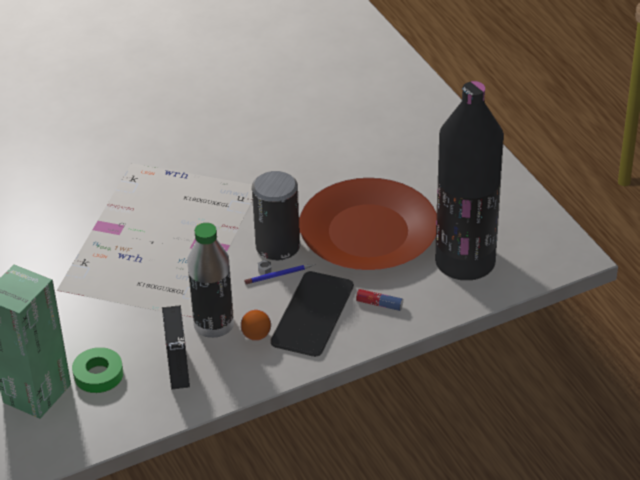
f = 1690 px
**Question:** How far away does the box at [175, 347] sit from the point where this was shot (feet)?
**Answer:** 7.3 ft

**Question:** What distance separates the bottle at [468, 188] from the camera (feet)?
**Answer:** 7.6 ft

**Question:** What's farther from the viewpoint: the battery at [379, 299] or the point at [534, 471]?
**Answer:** the point at [534, 471]

